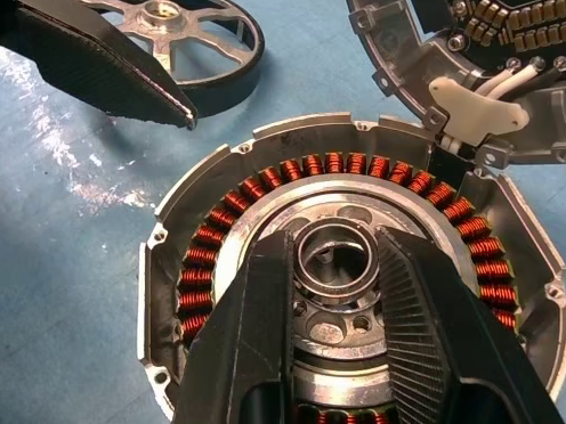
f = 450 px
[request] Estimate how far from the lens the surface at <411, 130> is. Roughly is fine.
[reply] 0.13m
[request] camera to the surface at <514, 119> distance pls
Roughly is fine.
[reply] 0.11m
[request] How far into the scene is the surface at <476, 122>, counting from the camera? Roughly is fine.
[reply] 0.11m
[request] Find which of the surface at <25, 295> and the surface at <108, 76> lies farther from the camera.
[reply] the surface at <25, 295>
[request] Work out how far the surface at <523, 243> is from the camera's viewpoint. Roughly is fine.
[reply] 0.11m
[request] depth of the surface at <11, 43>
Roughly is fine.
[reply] 0.12m
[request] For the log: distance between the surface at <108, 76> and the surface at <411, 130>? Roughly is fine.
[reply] 0.08m
